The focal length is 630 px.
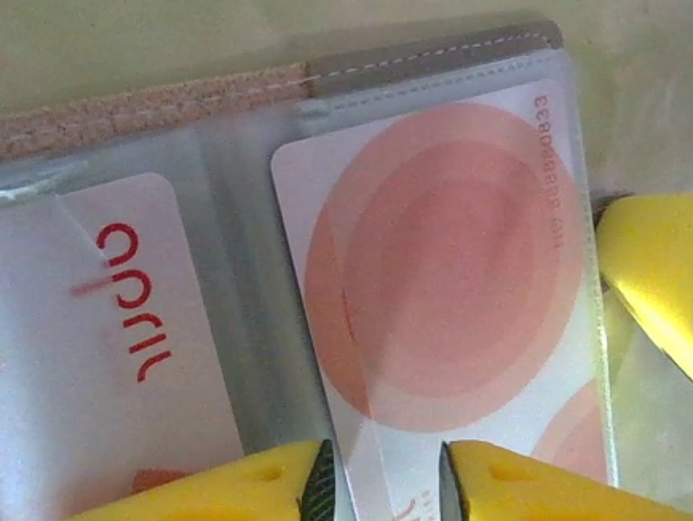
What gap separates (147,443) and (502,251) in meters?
0.063

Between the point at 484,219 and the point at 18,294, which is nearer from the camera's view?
the point at 18,294

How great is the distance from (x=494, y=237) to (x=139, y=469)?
0.064 meters

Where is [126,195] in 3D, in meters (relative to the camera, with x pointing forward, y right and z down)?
(0.076, -0.026, -0.008)

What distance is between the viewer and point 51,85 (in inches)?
3.04

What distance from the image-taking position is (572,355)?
12.2 centimetres

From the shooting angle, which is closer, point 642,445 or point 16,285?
point 16,285

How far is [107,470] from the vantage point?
78 millimetres

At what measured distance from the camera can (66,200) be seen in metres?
0.072

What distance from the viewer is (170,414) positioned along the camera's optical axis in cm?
8.1

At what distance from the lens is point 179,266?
0.080 meters

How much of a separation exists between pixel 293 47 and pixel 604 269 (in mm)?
83

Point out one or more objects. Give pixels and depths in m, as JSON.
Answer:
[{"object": "credit card", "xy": [451, 269], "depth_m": 0.102}]

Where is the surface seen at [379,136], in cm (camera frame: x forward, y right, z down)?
(9.4, 0.5, -1.9)

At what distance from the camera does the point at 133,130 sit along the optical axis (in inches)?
3.25

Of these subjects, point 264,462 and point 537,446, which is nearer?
point 264,462

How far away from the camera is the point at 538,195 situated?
0.364 ft
